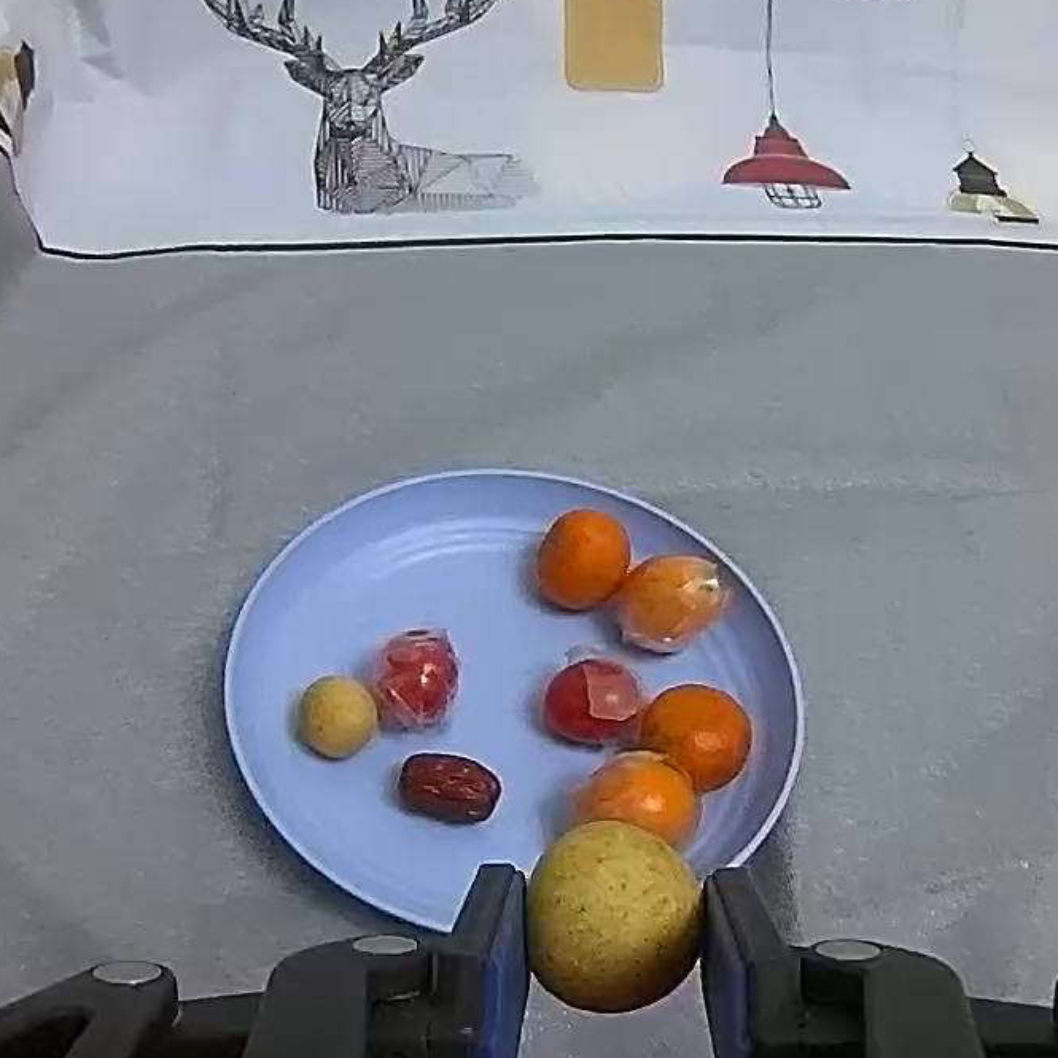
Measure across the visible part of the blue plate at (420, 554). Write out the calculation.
Real span ≈ 19.8 cm
Opposite edges: (230, 743), (783, 633)
Span in pixels = √((783 - 230)² + (743 - 633)²) = 564 px
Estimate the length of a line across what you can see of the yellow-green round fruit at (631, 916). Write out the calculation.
Real span ≈ 1.9 cm
Opposite edges: (529, 916), (699, 916)
Span in pixels = 699 - 529 = 170 px
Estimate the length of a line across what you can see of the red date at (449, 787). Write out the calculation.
Real span ≈ 3.3 cm
Opposite edges: (397, 776), (498, 799)
Span in pixels = √((498 - 397)² + (799 - 776)²) = 104 px
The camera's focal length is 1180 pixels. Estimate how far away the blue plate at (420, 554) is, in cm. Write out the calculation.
Depth = focal length · real span / span in pixels = 1180 · 19.8 / 564 = 41.4 cm
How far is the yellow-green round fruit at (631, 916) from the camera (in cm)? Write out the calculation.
Depth = focal length · real span / span in pixels = 1180 · 1.9 / 170 = 13.2 cm
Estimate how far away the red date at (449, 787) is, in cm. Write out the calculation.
Depth = focal length · real span / span in pixels = 1180 · 3.3 / 104 = 37.4 cm
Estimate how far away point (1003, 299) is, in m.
0.62
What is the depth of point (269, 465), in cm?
47.4
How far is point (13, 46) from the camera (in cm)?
48.6
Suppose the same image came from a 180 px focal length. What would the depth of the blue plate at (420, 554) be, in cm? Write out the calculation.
Depth = focal length · real span / span in pixels = 180 · 19.8 / 564 = 6.3 cm
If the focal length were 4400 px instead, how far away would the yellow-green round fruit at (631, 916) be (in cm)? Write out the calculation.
Depth = focal length · real span / span in pixels = 4400 · 1.9 / 170 = 49.2 cm
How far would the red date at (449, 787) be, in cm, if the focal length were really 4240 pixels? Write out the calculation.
Depth = focal length · real span / span in pixels = 4240 · 3.3 / 104 = 134.5 cm
